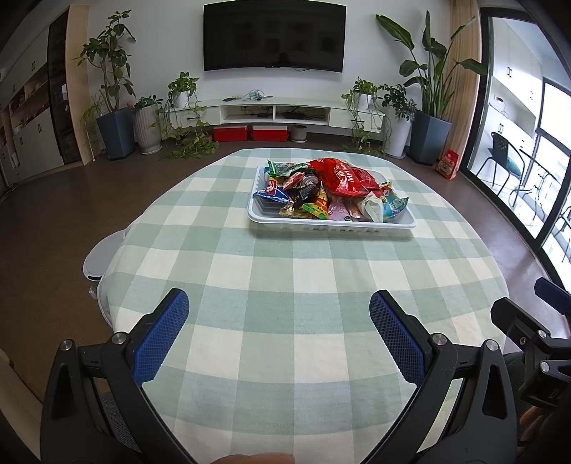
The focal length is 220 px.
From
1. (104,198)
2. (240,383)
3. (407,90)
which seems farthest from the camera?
(407,90)

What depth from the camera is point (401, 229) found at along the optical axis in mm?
343

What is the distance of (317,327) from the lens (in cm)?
21.6

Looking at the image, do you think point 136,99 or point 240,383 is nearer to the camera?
point 240,383

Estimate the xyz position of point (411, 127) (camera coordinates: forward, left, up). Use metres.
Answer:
(1.777, -1.343, 1.030)

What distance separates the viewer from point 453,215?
0.386 m

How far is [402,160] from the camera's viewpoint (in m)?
1.881

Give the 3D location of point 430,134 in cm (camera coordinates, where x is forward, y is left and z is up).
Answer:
(163.0, -147.8, 91.8)

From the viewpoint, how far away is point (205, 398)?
15.1 cm

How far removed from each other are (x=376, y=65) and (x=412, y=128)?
29.03 inches

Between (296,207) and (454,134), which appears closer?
(296,207)

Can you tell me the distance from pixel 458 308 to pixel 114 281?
0.490 meters

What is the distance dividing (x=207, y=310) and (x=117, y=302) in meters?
0.132

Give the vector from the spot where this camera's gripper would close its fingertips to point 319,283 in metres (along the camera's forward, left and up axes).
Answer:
(0.131, -0.049, -0.032)

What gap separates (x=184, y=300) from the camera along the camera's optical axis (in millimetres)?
105

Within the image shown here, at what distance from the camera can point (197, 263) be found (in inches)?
10.99

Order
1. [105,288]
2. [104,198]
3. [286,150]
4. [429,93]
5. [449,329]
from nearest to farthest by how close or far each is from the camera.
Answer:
1. [449,329]
2. [105,288]
3. [286,150]
4. [104,198]
5. [429,93]

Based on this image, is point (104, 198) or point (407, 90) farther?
point (407, 90)

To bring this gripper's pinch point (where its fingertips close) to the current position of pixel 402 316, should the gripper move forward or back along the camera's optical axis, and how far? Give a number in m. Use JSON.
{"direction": "back", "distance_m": 0.048}

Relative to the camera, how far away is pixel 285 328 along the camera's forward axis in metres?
0.217

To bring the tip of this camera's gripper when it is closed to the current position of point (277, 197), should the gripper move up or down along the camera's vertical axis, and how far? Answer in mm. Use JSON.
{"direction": "up", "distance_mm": 84}

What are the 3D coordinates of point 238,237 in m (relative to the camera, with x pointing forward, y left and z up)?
(0.321, 0.060, -0.013)

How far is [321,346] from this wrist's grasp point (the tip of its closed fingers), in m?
0.118

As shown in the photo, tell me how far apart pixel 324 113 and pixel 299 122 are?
0.303 m

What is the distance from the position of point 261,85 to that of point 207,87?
53.6 cm

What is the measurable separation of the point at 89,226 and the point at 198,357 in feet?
4.920

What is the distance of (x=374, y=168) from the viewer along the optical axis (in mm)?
526
